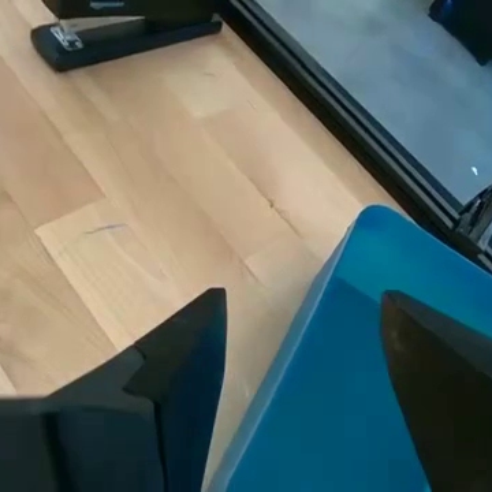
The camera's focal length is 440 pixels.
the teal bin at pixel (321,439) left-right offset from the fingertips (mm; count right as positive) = +23
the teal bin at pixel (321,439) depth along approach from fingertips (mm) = 85
